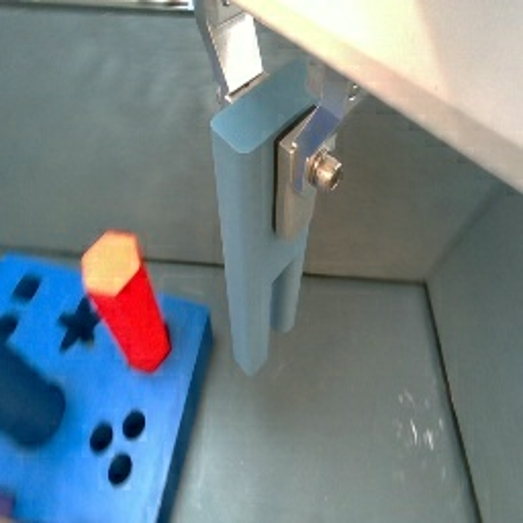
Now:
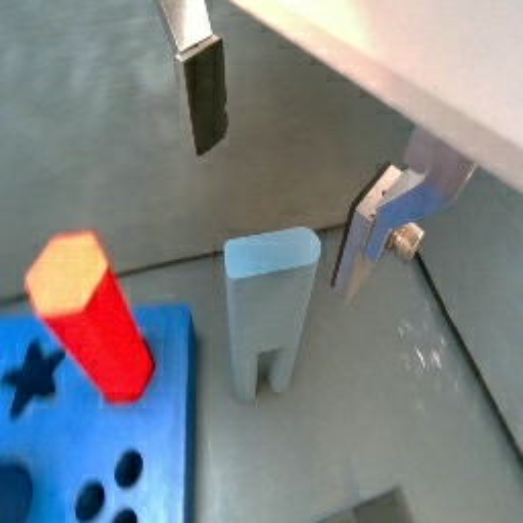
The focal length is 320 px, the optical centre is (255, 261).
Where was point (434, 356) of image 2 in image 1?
[428, 435]
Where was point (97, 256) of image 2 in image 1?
[133, 257]
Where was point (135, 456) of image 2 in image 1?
[141, 417]
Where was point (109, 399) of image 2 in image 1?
[130, 364]
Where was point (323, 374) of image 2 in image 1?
[316, 411]
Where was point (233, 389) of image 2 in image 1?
[233, 392]
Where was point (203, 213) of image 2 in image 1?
hidden
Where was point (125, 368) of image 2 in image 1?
[144, 346]
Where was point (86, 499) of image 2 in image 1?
[99, 435]
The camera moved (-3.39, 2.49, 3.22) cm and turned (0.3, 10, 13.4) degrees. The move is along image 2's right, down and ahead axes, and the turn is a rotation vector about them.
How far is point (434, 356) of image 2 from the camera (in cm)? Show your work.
In image 1: (428, 435)
Lens distortion: small, but non-square pixels can throw off triangulation
Depth ≈ 30.8 cm
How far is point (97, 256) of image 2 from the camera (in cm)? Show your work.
In image 1: (133, 257)
Lens distortion: small
Without the rotation = (133, 257) rotated by (-0.3, -10, -13.4) degrees = (67, 296)
Parallax in y = 296 − 256 = 40 px
Pixels from centre = 296 − 261 = 35 px
Depth = (focal length × move down − pixels from centre × move ahead) ÷ parallax = (320 × 2.49 − 35 × 3.22) ÷ 40 = (796.8 − 112.7) ÷ 40 = 684.1 ÷ 40 = 17.1 cm
